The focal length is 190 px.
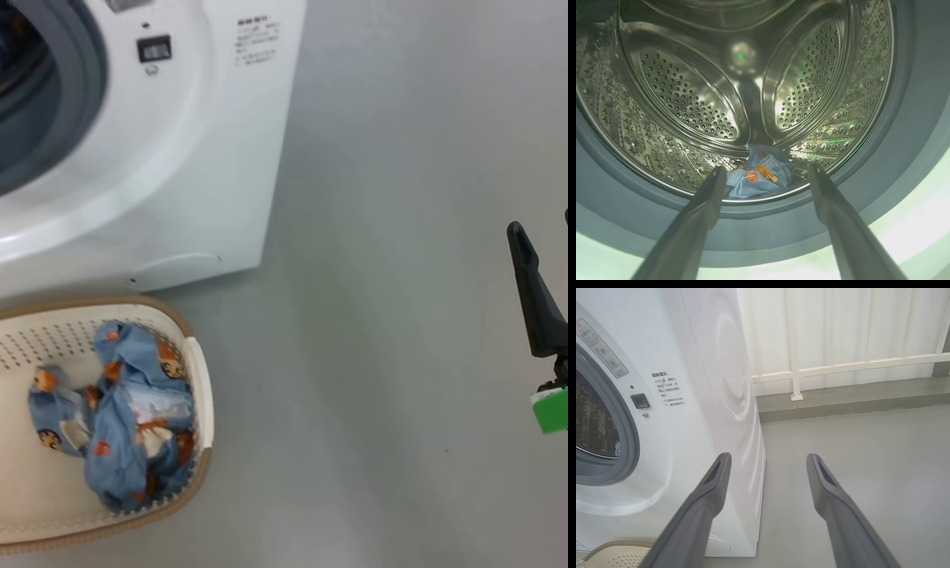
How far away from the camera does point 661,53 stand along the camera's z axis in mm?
379

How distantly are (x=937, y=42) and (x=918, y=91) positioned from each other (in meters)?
0.037

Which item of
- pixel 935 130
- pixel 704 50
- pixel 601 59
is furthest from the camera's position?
pixel 704 50

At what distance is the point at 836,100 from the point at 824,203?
406mm

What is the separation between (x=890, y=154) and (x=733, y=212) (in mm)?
185

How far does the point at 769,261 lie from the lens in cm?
20.5

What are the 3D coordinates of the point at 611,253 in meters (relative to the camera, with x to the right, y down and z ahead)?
(-0.130, 0.098, 0.164)

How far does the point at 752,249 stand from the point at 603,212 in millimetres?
135

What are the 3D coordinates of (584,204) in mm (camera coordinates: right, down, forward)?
(-132, 48, 141)

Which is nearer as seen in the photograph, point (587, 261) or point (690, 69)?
point (587, 261)

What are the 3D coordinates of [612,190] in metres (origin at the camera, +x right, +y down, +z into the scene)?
(-0.132, 0.045, 0.170)

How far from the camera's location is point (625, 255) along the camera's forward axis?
0.169 meters

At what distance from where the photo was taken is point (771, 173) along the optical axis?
316 mm

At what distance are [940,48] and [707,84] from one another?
0.404 metres

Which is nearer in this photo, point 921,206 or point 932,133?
point 932,133

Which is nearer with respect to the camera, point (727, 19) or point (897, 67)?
point (897, 67)

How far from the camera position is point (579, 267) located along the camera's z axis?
168mm

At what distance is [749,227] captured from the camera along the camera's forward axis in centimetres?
21.5

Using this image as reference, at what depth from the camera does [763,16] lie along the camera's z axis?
0.362 m

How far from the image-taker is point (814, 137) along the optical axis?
44.1 cm

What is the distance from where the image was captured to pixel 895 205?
0.178 meters

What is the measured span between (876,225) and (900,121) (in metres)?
0.111

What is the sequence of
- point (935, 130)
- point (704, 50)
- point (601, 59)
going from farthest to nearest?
point (704, 50)
point (601, 59)
point (935, 130)
